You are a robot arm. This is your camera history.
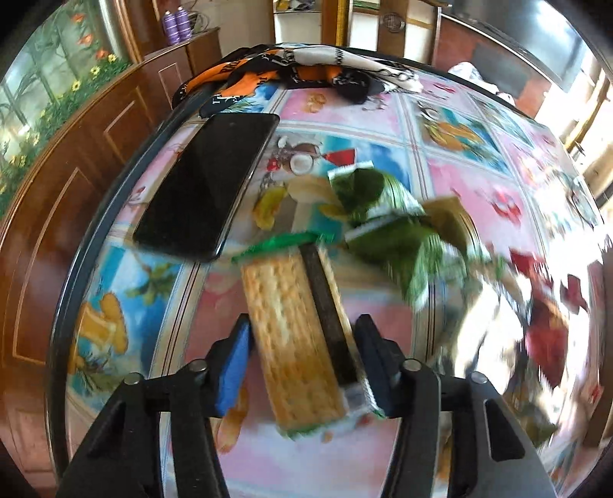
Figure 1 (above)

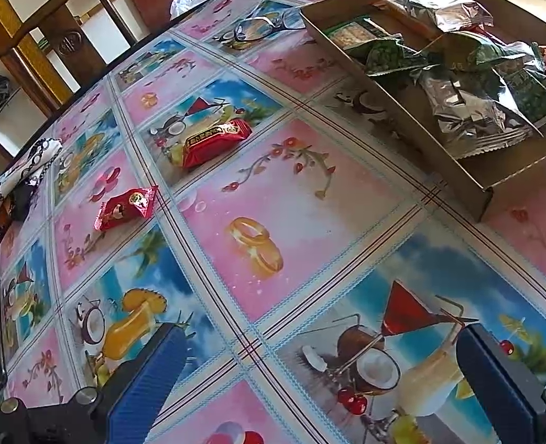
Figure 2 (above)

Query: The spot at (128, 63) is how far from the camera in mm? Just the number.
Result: 531
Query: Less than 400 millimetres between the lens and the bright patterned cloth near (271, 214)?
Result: yep
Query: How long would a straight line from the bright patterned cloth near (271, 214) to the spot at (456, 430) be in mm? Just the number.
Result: 181
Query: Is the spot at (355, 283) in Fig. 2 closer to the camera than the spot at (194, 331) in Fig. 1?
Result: nope
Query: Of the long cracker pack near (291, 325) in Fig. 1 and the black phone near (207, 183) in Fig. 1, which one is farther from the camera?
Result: black phone
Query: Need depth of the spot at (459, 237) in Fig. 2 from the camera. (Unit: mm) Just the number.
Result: 172
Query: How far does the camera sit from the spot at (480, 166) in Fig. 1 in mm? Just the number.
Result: 188
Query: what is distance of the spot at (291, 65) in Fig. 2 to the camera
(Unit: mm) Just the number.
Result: 323
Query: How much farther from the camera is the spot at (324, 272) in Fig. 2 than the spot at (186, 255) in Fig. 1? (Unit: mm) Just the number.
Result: 53
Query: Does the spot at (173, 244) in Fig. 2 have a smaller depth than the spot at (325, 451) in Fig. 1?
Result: nope
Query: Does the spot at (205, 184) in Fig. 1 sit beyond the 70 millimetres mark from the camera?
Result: yep
